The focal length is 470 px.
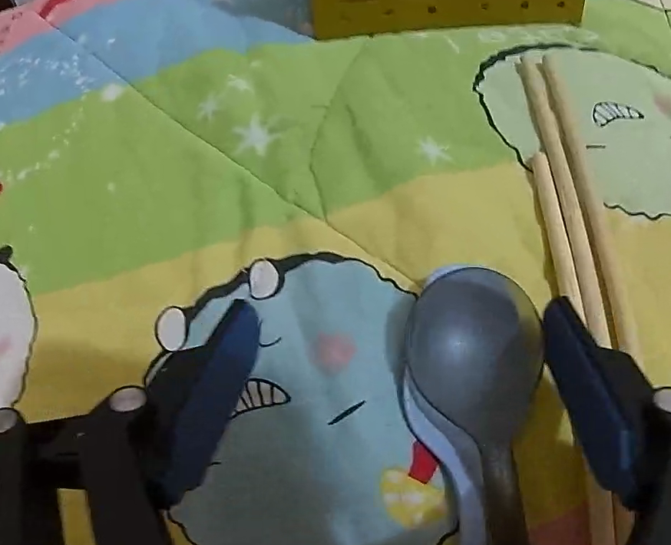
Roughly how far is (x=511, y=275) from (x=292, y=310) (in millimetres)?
66

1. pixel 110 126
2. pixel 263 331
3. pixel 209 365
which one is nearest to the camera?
pixel 209 365

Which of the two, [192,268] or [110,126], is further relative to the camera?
[110,126]

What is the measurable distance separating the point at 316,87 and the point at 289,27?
6.2 centimetres

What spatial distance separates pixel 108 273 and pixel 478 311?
12.3 cm

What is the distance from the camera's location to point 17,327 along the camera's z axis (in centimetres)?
14.7

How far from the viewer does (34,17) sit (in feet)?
0.967

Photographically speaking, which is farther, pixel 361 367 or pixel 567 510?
pixel 361 367

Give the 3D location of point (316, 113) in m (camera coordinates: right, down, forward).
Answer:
(-0.008, -0.064, 0.184)

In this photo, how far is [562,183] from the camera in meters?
0.149

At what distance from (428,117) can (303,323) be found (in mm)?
94

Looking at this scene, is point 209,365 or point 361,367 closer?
point 209,365

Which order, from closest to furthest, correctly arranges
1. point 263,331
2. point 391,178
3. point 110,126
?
point 263,331 < point 391,178 < point 110,126

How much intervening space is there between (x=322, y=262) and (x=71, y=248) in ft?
0.327

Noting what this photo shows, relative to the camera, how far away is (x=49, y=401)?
13.2 cm

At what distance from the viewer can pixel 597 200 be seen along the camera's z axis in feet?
0.472

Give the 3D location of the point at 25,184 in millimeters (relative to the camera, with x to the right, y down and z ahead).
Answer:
(-147, -33, 186)

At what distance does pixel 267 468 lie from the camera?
116 millimetres

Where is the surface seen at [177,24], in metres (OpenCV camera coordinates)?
(-0.097, -0.139, 0.240)

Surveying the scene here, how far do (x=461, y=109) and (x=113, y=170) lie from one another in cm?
14.7

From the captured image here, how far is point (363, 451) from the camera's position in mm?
115

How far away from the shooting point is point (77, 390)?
133 millimetres

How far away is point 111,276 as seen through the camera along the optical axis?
15.5 centimetres
